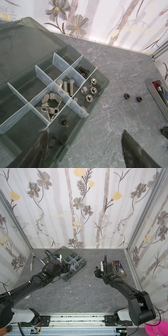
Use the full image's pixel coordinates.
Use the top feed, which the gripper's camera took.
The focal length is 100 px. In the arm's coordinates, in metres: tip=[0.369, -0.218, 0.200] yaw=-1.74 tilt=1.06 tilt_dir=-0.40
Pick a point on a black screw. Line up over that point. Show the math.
Black screw: at (83, 70)
Going straight down, the gripper lands at: (55, 140)
Error right in the image: about 0.068 m
Error up in the image: about 0.214 m
Image right, in the arm's axes = (cos(yaw), sin(yaw)) = (cos(-1.74), sin(-1.74)) = (-0.168, -0.986)
Image up, in the arm's axes = (-sin(yaw), cos(yaw)) = (0.986, -0.168)
Move = error right * image right + error up * image up = 0.068 * (-0.168, -0.986) + 0.214 * (0.986, -0.168) = (0.200, -0.103) m
Goal = tip + move = (0.369, -0.218) + (0.200, -0.103) = (0.569, -0.321) m
Distance to move = sqrt(0.200^2 + (-0.103)^2) = 0.225 m
Lined up to begin with (within 0.02 m)? 0.225 >= 0.02, so no
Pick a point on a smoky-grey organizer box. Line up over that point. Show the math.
Smoky-grey organizer box: at (106, 82)
Going straight down, the gripper lands at: (55, 140)
Error right in the image: about 0.145 m
Error up in the image: about 0.167 m
Image right, in the arm's axes = (cos(yaw), sin(yaw)) = (cos(-1.74), sin(-1.74)) = (-0.168, -0.986)
Image up, in the arm's axes = (-sin(yaw), cos(yaw)) = (0.986, -0.168)
Move = error right * image right + error up * image up = 0.145 * (-0.168, -0.986) + 0.167 * (0.986, -0.168) = (0.140, -0.171) m
Goal = tip + move = (0.369, -0.218) + (0.140, -0.171) = (0.509, -0.389) m
Distance to move = sqrt(0.140^2 + (-0.171)^2) = 0.221 m
Lined up to begin with (within 0.02 m)? 0.221 >= 0.02, so no
